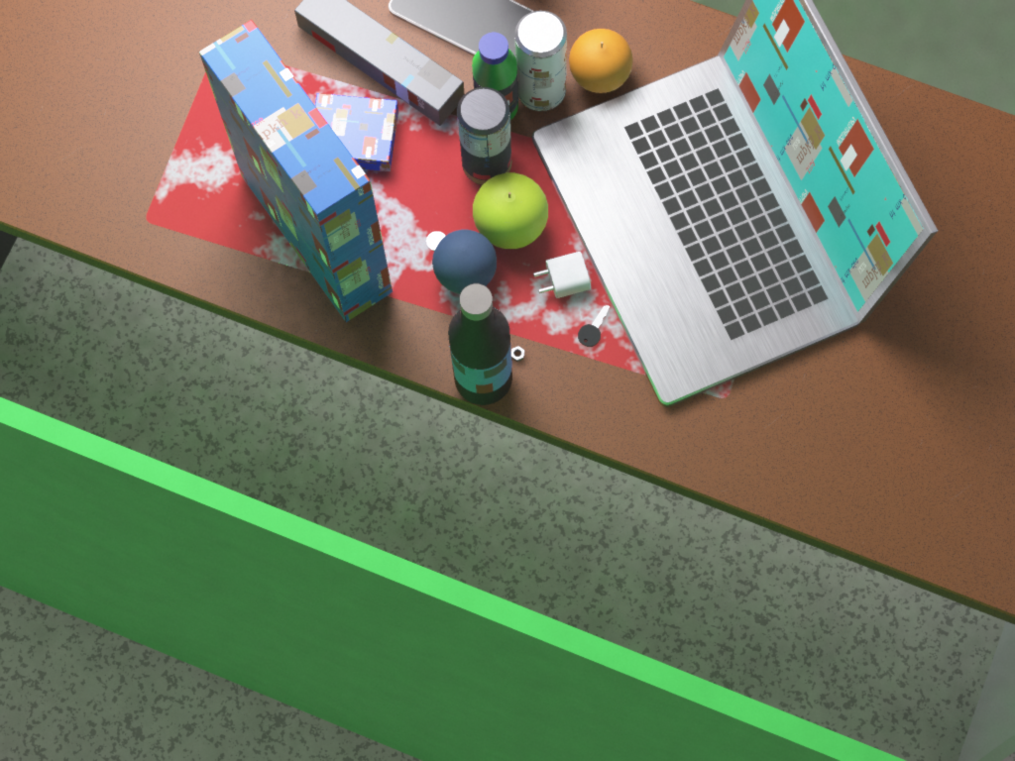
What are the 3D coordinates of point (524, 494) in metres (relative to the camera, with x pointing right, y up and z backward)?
(0.025, -0.164, -3.005)

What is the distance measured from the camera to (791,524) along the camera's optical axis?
210.2 cm

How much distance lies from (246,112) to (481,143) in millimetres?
281

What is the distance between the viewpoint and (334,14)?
2247 millimetres

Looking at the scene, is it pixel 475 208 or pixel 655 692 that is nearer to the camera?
pixel 655 692

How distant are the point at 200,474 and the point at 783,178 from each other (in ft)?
3.78

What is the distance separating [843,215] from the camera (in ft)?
6.93

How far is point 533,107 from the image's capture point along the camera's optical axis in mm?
2239

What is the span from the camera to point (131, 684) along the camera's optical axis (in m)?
2.93

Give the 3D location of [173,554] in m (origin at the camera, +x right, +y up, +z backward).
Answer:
(-0.331, -0.173, -2.081)

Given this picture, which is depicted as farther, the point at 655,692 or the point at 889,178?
the point at 889,178

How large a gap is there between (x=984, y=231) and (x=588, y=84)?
0.44 meters

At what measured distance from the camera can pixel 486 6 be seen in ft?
7.48

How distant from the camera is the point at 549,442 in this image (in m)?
2.16

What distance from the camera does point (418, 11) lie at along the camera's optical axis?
2.28 m

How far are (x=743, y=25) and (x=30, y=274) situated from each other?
136.4 cm

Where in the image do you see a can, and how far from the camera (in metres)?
(541,59), 2.131 metres

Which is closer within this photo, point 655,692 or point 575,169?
point 655,692
